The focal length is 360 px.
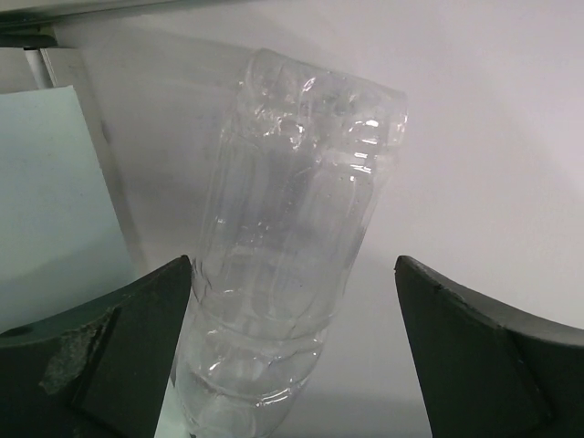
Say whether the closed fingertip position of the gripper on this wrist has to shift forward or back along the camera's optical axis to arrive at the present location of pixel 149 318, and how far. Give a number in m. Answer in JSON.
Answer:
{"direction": "back", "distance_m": 0.041}

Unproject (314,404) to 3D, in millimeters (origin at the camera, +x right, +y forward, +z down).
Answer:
(12, 230, 119)

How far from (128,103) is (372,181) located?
0.374 feet

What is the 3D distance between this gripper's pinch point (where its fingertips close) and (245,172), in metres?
0.045

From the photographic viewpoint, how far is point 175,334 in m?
0.131

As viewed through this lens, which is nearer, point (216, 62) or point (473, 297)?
point (473, 297)

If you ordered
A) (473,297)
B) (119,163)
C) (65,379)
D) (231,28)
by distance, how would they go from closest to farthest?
(65,379), (473,297), (231,28), (119,163)

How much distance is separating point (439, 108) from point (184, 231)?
0.132 metres

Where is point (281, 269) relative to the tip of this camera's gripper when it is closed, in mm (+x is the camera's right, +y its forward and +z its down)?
(-5, 20, 5)

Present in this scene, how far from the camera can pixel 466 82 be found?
144 millimetres

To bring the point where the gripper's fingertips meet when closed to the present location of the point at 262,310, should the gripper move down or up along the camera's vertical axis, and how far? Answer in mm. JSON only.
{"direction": "down", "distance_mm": 25}

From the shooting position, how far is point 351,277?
188 millimetres

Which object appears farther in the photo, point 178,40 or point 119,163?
point 119,163

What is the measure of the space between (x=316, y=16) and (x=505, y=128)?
0.091 m

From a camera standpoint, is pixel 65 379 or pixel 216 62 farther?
pixel 216 62

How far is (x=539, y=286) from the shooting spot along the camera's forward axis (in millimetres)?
183

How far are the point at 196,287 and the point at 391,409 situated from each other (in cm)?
15.2

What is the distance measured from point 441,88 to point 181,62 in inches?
4.27

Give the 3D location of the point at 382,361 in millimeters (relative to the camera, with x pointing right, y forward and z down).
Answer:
(52, 211, 83)

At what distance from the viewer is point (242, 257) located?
16.8 cm

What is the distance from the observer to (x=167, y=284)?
12.3cm

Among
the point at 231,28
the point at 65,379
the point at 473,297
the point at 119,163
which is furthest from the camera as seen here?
the point at 119,163

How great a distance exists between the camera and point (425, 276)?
11.5cm

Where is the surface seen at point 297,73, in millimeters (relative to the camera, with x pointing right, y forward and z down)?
(1, 146, -61)

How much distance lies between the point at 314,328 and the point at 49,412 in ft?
0.451

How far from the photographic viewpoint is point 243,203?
0.162 metres

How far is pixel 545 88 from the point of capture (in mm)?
143
